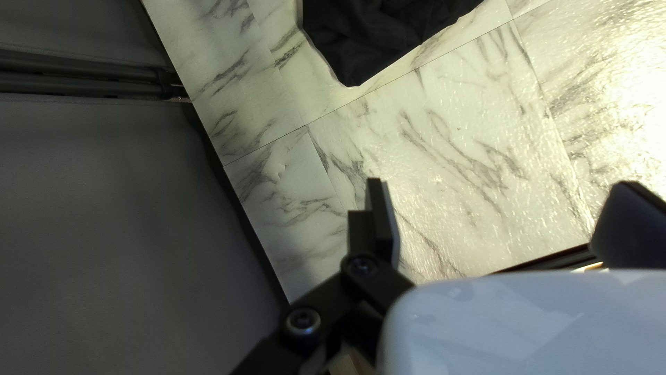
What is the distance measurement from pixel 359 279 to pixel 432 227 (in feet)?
1.541

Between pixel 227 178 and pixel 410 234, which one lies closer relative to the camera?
pixel 410 234

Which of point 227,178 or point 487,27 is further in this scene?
point 227,178

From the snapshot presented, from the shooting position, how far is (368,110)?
0.540m

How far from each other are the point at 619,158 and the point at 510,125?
0.444ft

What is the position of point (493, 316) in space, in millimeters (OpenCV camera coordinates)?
(30, 23, 74)

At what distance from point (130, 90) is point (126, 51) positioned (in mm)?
69

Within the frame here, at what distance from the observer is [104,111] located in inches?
18.87

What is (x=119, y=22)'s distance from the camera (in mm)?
559

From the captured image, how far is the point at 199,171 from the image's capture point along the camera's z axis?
595mm

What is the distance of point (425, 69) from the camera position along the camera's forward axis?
1.677ft

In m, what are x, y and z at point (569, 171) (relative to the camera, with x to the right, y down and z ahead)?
(0.303, -0.035, 0.494)

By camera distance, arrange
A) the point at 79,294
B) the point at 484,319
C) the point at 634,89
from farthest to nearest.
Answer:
the point at 634,89, the point at 79,294, the point at 484,319

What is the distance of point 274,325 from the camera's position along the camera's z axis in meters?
0.599

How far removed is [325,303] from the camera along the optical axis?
0.332 feet

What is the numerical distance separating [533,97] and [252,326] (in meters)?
0.493

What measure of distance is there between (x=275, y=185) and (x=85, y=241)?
0.272 meters

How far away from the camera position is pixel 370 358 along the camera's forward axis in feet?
0.362

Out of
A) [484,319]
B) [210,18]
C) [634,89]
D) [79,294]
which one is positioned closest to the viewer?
[484,319]

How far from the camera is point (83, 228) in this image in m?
0.391

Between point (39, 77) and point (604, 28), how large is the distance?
0.644 metres

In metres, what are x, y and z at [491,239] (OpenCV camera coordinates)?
(0.219, 0.057, 0.535)
